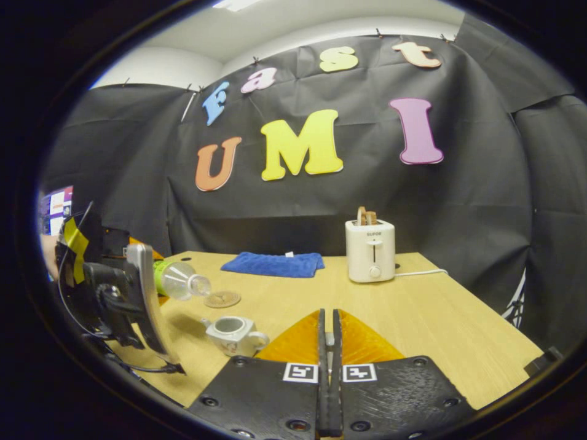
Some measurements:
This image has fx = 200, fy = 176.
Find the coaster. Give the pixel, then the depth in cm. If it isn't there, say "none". (x=222, y=299), 44 centimeters
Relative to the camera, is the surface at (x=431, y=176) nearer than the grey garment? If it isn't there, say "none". none
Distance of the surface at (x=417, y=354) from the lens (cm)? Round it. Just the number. 17
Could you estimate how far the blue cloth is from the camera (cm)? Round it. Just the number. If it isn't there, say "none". 70
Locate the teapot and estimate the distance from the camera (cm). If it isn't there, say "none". (x=236, y=333), 21 centimeters
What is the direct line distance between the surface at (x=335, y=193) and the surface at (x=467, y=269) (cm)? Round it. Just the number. 62
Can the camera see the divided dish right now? nope
